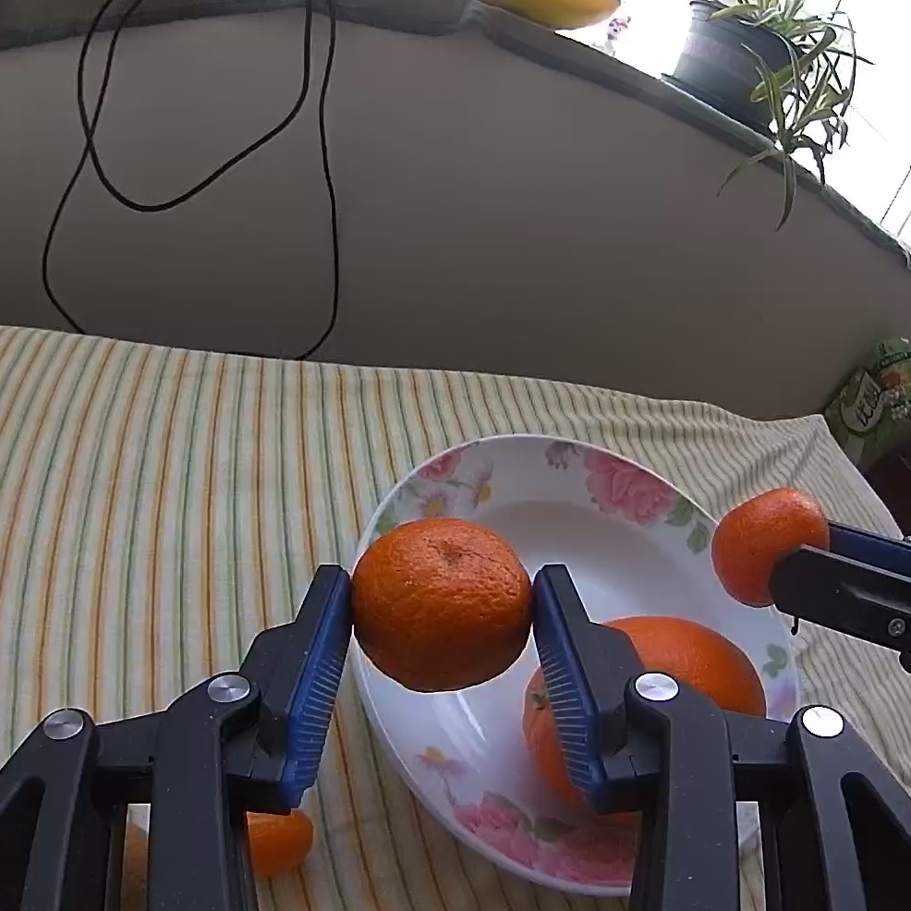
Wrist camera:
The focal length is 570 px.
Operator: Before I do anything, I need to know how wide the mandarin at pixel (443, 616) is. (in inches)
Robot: 1.4 in
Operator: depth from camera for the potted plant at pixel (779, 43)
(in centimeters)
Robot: 33.3 cm
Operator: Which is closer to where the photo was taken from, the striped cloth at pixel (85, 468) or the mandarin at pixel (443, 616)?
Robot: The mandarin
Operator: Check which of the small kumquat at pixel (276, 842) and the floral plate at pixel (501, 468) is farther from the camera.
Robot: The floral plate
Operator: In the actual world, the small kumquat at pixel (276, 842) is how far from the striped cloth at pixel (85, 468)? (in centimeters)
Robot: 15.1 cm
